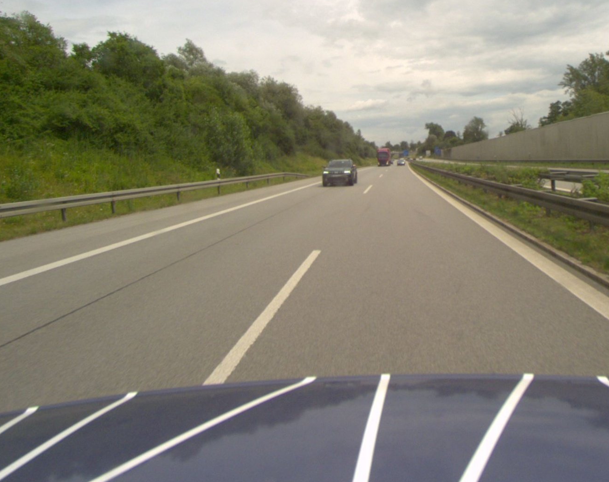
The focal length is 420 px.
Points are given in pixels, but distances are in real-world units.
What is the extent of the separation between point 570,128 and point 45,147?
41.6m

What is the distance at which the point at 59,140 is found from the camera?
75.2 feet

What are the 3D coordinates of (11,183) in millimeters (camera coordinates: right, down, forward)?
(-9884, -2190, 16799)

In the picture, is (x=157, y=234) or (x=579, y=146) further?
(x=579, y=146)

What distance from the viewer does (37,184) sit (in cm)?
1699

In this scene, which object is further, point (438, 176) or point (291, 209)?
point (438, 176)

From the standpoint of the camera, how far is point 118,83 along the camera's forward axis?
97.4ft

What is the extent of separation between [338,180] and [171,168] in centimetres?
1028

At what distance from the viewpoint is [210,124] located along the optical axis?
3451 centimetres

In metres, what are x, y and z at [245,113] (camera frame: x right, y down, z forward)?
(-5.62, -12.75, 42.35)

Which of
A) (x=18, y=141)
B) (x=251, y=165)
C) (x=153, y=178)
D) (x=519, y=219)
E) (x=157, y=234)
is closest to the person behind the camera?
(x=519, y=219)

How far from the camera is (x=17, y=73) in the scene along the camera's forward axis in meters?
20.9

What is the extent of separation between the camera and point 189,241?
984 centimetres

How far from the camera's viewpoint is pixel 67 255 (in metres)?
9.21

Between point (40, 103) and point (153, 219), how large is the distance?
40.2 ft

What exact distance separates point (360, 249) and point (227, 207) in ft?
30.6

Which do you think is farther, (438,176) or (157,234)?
(438,176)

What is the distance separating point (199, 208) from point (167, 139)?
15072mm

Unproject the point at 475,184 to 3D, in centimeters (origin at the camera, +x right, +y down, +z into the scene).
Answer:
(606, -192, 1401)

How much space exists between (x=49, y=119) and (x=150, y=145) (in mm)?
6381

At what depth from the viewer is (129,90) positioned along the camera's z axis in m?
29.6

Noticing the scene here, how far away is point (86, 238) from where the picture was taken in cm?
1112

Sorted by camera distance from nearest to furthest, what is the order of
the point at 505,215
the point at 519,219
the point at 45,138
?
the point at 519,219
the point at 505,215
the point at 45,138
